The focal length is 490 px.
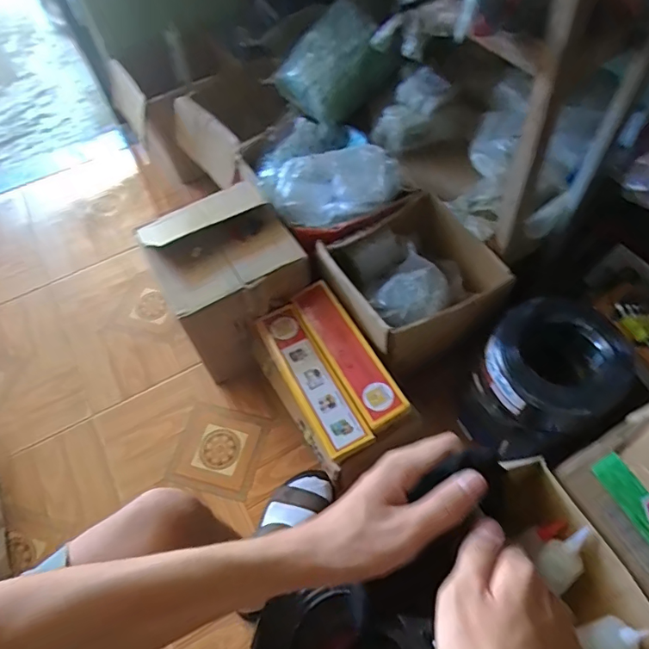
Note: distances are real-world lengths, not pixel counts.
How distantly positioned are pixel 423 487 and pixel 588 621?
0.472 meters

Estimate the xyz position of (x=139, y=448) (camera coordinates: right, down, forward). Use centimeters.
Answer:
(-36.8, 24.5, 97.3)

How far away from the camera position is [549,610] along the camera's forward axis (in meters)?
0.250

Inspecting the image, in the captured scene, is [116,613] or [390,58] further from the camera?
[390,58]

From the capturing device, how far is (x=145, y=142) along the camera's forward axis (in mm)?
1469

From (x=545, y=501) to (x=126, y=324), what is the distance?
0.911m

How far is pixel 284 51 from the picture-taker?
49.84 inches

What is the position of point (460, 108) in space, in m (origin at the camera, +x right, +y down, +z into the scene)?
(0.288, -0.457, 1.038)

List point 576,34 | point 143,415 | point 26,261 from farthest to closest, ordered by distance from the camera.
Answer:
point 26,261
point 143,415
point 576,34

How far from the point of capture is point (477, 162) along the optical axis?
39.42 inches

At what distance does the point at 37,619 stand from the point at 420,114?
104.8cm

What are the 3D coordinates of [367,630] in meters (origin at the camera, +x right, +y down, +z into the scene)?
(0.059, 0.418, 0.658)

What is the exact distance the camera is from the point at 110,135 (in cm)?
160.2

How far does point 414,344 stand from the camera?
85.6 cm

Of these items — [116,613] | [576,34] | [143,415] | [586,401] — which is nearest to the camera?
[116,613]

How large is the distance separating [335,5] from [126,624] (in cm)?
120.3

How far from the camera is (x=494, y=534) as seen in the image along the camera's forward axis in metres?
0.296

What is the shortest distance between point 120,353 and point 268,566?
91.6 cm

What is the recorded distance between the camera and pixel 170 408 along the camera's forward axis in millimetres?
998

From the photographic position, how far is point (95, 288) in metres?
1.216

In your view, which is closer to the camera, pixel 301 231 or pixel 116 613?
pixel 116 613

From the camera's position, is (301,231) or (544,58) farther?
(301,231)

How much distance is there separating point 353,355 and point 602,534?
1.451 feet
